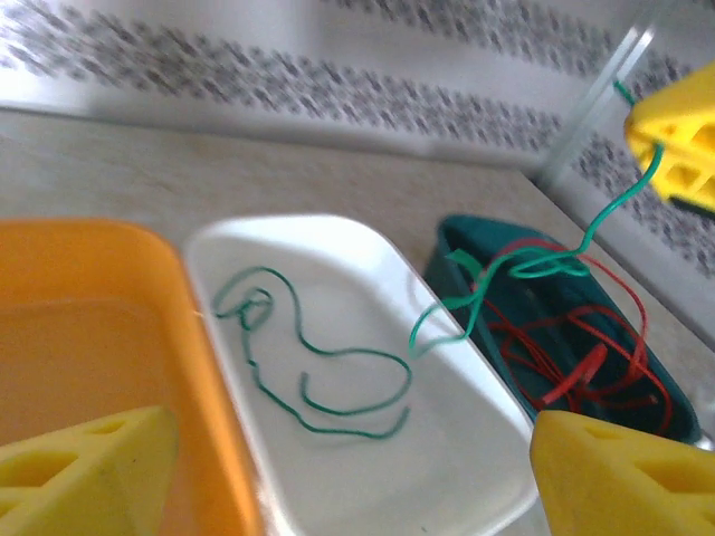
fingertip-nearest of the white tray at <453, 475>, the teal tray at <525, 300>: The white tray
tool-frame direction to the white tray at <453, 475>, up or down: Down
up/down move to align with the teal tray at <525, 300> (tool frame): 16.1 centimetres down
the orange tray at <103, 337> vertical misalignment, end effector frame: 8.9 centimetres down
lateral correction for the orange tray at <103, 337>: 16.1 centimetres left
